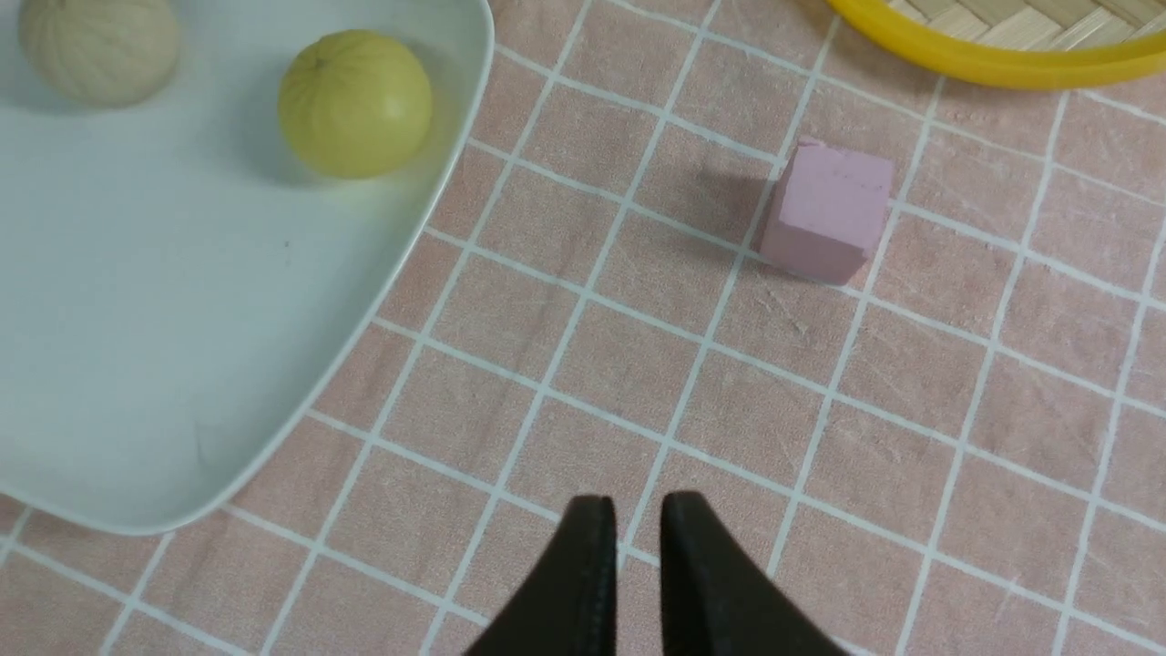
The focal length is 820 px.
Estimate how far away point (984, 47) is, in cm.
31.8
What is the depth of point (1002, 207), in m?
0.318
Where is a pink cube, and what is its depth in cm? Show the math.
Position in the image: (832, 194)
Edges: (811, 277), (845, 150)
Apparent size = sqrt((845 - 811)^2 + (277 - 150)^2) = 131 px
Real size ≈ 4.7 cm
Depth = focal length * real size / apparent size = 820 * 4.7 / 131 = 29.4 cm
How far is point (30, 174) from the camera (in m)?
0.314
